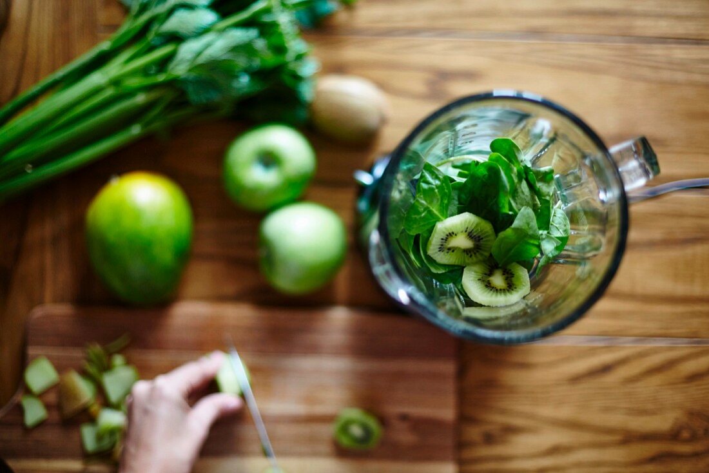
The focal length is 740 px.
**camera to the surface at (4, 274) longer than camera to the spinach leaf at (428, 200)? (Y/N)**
Y.

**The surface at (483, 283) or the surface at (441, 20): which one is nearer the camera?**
The surface at (483, 283).

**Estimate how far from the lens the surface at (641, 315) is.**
About 75.0 centimeters.

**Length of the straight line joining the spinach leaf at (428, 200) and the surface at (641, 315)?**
About 35.0 centimeters.

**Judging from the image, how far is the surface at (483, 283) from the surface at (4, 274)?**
About 50.5 centimeters.

